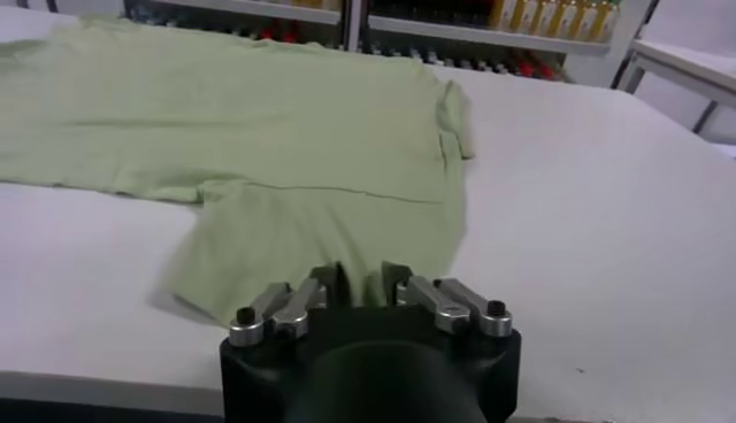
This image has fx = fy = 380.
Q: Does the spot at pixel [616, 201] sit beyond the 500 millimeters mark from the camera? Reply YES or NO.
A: NO
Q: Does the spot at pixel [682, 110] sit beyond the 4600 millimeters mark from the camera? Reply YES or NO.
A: NO
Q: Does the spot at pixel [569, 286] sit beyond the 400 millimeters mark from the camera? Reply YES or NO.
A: NO
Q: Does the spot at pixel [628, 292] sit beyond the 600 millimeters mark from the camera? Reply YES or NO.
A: NO
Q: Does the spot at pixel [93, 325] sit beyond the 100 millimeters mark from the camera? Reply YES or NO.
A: YES
